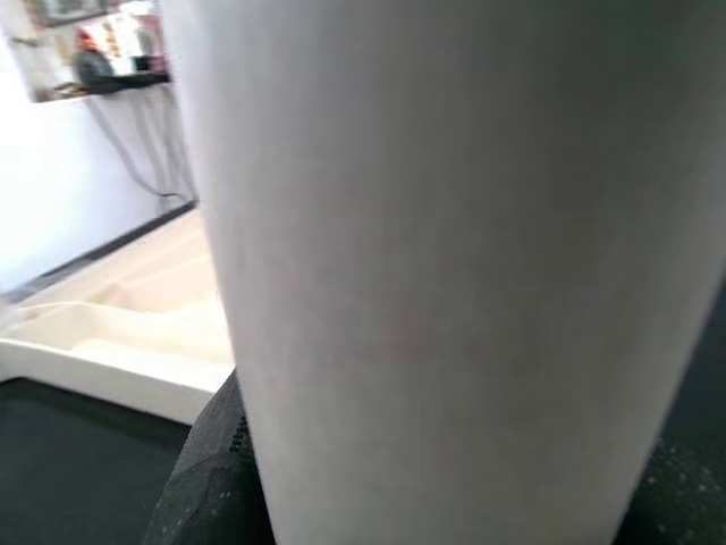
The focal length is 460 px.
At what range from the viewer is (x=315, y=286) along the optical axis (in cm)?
4.7

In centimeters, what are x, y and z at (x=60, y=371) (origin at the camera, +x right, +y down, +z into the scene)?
(-18.5, 6.4, 28.3)

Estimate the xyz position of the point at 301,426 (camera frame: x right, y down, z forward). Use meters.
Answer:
(-0.008, 0.019, 0.057)

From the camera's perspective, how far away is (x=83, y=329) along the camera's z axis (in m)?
0.325

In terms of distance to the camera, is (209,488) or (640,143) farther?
(209,488)

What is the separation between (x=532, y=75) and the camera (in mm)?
37

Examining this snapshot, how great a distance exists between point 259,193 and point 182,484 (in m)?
0.044

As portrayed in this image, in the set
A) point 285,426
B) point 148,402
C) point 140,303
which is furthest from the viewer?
point 140,303

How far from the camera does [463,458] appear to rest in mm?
53

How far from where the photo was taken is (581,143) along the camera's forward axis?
38mm

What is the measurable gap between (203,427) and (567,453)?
0.051 meters

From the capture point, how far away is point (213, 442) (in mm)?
67

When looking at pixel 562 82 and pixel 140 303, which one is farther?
pixel 140 303

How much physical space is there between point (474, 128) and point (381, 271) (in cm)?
1.5

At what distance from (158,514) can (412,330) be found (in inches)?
1.75

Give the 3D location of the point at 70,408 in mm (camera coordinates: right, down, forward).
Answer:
(-175, 84, 277)

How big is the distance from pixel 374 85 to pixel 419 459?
40mm

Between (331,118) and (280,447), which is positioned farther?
(280,447)

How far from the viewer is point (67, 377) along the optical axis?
0.282 metres

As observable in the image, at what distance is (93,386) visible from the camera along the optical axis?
0.274m

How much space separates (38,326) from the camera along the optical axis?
326 millimetres

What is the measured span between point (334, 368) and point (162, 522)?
34 mm

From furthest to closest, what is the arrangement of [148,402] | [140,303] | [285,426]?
[140,303], [148,402], [285,426]
